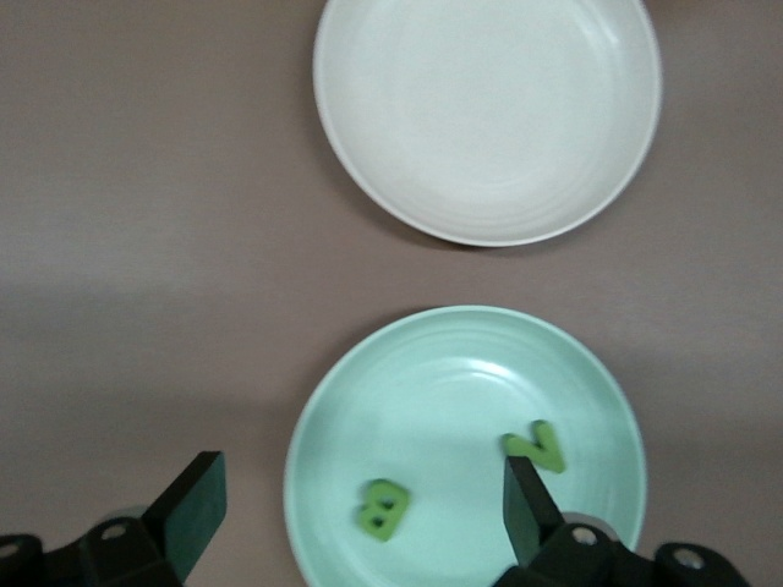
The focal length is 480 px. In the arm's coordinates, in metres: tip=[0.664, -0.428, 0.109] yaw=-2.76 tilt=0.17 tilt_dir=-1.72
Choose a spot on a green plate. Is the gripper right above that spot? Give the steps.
Green plate: pixel (464, 391)
Going straight down, the gripper lands at: (361, 419)
Error right in the picture ≈ 0.060 m
Error up in the picture ≈ 0.013 m
Picture right, in the arm's axes = (cos(yaw), sin(yaw)) = (cos(-2.76), sin(-2.76)) = (-0.928, -0.372)
Picture up, in the arm's axes = (-sin(yaw), cos(yaw)) = (0.372, -0.928)
Move = error right × picture right + error up × picture up = 0.060 × (-0.928, -0.372) + 0.013 × (0.372, -0.928) = (-0.051, -0.034) m
Target = tip + move = (0.664, -0.428) + (-0.051, -0.034) = (0.613, -0.462) m
Length of the move = √((-0.051)² + (-0.034)²) = 0.061 m
Lined up (within 0.02 m)? 0.061 ≥ 0.02, so no
